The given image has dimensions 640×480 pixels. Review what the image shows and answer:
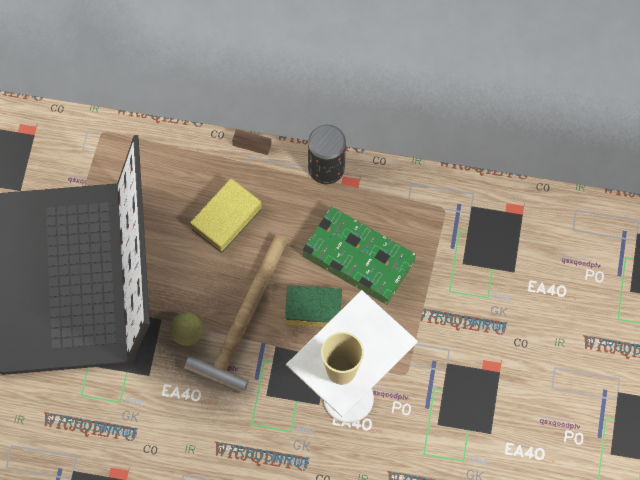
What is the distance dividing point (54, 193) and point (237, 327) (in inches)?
16.44

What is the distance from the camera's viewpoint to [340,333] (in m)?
2.78

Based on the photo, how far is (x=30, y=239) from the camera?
321.3 centimetres

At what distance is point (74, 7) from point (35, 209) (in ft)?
3.51

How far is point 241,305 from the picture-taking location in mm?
3184

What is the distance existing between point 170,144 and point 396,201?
0.42 m

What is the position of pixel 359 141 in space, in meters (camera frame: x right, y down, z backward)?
(0.088, -0.220, -4.071)

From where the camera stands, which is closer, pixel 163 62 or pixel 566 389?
pixel 566 389

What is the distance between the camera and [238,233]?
3.23 meters

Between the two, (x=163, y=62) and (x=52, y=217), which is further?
(x=163, y=62)

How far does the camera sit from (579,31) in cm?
417.3

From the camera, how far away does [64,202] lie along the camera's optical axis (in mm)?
3239

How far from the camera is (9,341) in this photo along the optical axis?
3146mm

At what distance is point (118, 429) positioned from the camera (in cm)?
310.4

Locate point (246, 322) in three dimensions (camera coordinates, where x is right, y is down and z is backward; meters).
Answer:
(-0.127, 0.143, -3.151)

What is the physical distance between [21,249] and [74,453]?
381 millimetres

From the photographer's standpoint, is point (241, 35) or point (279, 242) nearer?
point (279, 242)
